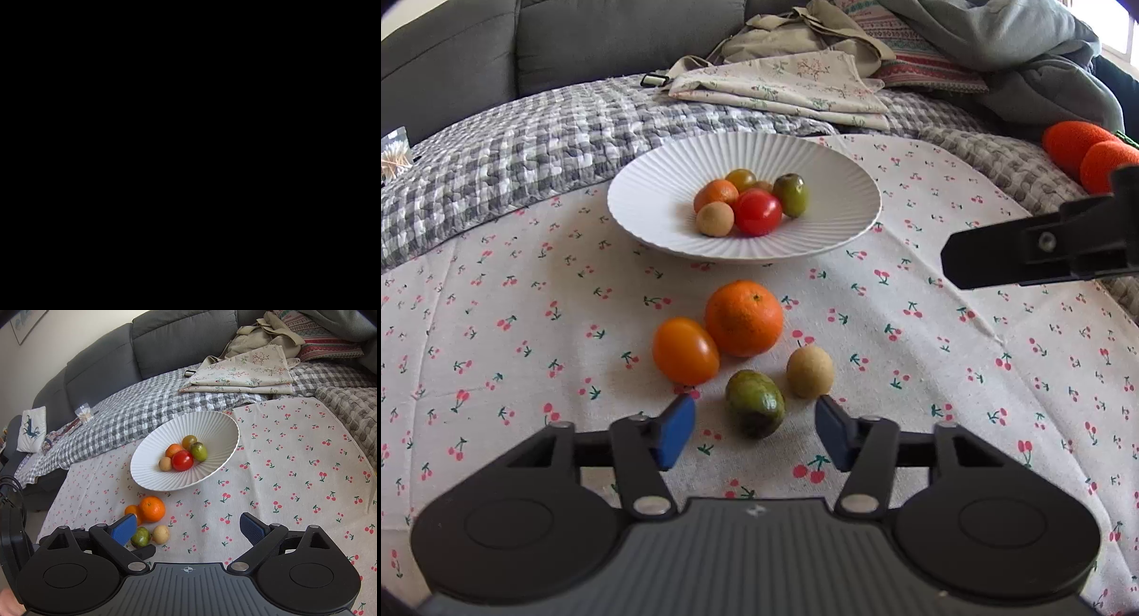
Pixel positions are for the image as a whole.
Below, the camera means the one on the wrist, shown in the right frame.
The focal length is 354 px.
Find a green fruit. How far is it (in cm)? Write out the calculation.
Pixel: (755, 403)
Opposite edges: (734, 374), (774, 431)
Size in the image = √((774 − 734)² + (431 − 374)²) = 70 px
Actual size ≈ 3.3 cm
Depth = focal length × actual size ÷ size in the image = 354 × 3.3 ÷ 70 = 16.7 cm
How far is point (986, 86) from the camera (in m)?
0.462
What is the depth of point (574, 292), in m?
0.227
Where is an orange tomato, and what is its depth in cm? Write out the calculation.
Pixel: (685, 351)
Opposite edges: (658, 326), (711, 379)
Size in the image = √((711 − 658)² + (379 − 326)²) = 75 px
Actual size ≈ 3.9 cm
Depth = focal length × actual size ÷ size in the image = 354 × 3.9 ÷ 75 = 18.4 cm
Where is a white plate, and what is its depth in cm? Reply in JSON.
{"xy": [665, 190], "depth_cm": 28.3}
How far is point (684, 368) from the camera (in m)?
0.173
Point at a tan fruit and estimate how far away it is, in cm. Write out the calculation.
Pixel: (810, 371)
Opposite edges: (785, 377), (834, 367)
Size in the image = √((834 − 785)² + (377 − 367)²) = 50 px
Actual size ≈ 2.5 cm
Depth = focal length × actual size ÷ size in the image = 354 × 2.5 ÷ 50 = 17.7 cm
